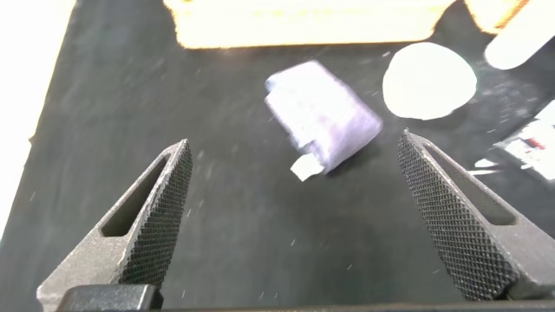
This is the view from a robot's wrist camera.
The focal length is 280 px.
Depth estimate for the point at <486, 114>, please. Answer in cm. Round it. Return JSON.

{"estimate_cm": 38}

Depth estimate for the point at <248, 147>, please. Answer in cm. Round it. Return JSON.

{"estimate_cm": 35}

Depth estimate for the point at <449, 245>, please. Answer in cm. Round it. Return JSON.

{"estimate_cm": 9}

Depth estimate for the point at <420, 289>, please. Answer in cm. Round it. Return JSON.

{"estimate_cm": 28}

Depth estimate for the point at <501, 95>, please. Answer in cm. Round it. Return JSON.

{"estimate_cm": 39}

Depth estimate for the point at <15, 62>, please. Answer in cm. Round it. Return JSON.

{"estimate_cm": 40}

